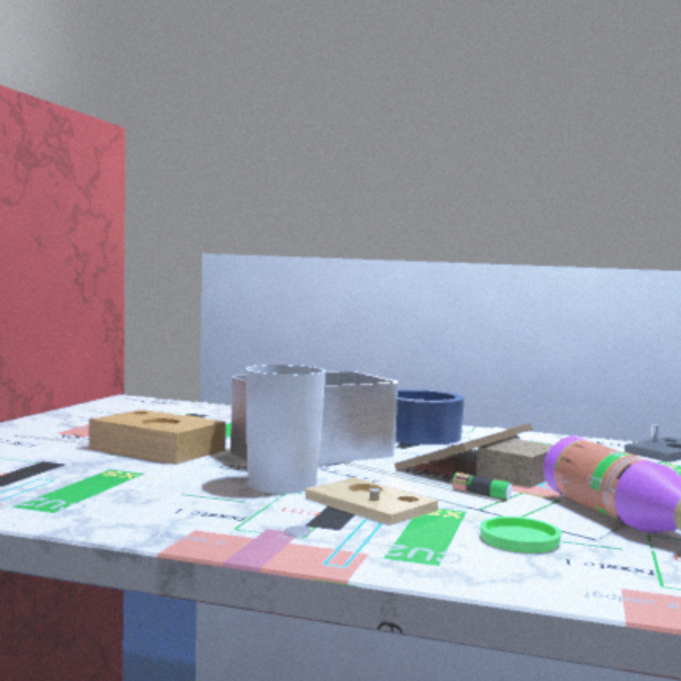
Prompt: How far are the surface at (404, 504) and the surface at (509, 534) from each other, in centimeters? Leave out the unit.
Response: 9

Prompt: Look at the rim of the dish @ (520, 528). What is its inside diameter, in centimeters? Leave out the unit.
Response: 5

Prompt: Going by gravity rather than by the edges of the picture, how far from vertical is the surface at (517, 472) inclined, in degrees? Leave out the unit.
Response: 0

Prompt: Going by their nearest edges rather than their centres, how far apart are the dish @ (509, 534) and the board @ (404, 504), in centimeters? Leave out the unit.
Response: 5

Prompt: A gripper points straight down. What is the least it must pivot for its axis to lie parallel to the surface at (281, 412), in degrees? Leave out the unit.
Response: 2

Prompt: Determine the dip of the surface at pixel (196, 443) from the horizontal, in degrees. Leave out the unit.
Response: 90

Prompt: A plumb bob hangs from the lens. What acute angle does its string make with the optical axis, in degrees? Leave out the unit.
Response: 85

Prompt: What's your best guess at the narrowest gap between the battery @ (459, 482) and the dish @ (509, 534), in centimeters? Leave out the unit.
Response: 6

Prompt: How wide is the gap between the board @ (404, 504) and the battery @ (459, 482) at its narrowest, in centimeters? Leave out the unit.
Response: 5

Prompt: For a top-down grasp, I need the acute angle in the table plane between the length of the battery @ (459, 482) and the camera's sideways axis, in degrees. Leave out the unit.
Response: 35

